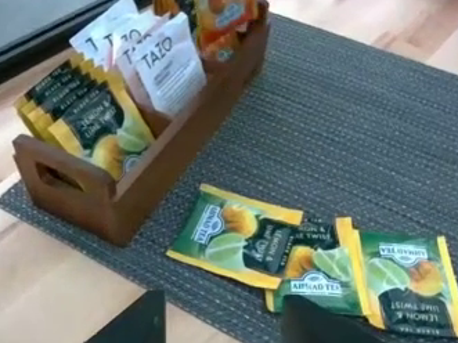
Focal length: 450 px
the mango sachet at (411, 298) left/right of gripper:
right
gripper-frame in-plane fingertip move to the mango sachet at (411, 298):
13.1 centimetres right, then 8.0 centimetres down
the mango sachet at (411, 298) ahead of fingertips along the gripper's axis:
15.7 centimetres
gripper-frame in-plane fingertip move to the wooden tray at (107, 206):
6.0 centimetres left, then 2.2 centimetres down
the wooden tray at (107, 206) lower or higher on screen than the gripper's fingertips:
higher
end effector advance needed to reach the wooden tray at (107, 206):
16.4 centimetres
